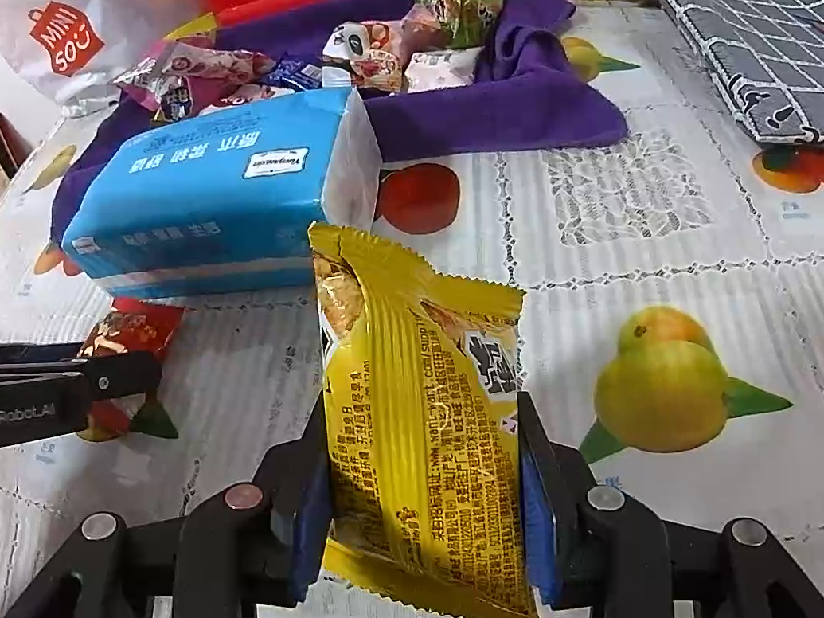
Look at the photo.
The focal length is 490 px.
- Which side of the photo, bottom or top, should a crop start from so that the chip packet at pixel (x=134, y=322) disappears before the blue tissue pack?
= bottom
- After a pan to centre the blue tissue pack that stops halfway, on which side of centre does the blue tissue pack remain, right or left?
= left
